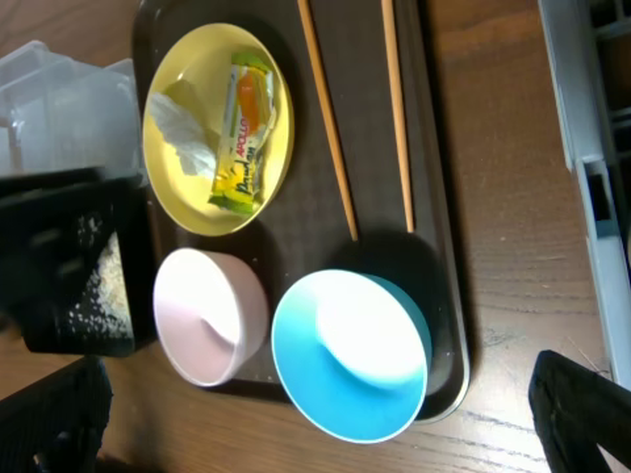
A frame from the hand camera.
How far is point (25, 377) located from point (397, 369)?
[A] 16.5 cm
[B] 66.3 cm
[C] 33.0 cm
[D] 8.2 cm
B
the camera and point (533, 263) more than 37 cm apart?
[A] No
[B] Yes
A
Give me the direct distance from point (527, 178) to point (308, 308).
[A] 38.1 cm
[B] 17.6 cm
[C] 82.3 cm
B
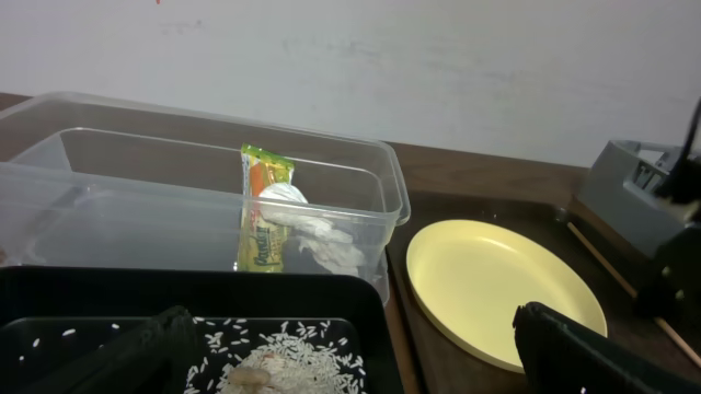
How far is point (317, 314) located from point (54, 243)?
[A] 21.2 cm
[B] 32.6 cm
A
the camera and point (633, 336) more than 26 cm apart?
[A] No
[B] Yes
B
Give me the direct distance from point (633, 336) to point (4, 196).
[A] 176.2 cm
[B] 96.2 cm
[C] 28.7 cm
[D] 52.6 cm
D
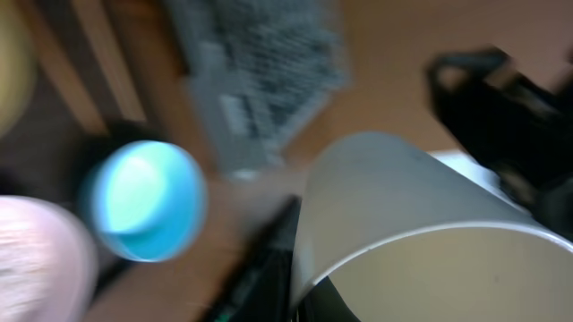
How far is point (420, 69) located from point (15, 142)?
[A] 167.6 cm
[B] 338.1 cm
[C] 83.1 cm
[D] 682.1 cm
C
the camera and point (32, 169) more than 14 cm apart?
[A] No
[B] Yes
B
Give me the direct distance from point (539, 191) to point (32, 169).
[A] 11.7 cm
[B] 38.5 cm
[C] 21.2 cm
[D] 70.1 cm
B
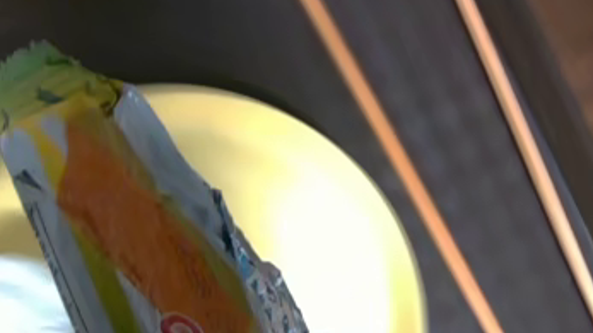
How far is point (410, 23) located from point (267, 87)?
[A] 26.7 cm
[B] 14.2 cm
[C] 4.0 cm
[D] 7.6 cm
D
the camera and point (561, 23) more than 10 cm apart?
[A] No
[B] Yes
B
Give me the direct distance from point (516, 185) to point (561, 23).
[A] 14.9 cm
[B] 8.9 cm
B
